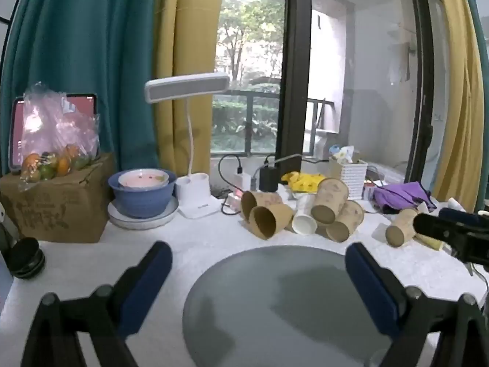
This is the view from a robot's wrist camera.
Planning a pinch grasp on the cup at pixel (332, 195): how wide is it (inches)?

2.3 inches

Checking: how far is the round grey plate at pixel (279, 327) from the cup at pixel (332, 195) (inches)?

10.8 inches

Farther one, the cup at pixel (332, 195) or the round grey plate?

The cup

What's the end-to-end length of the cup at pixel (332, 195) (inches)?

3.9 inches

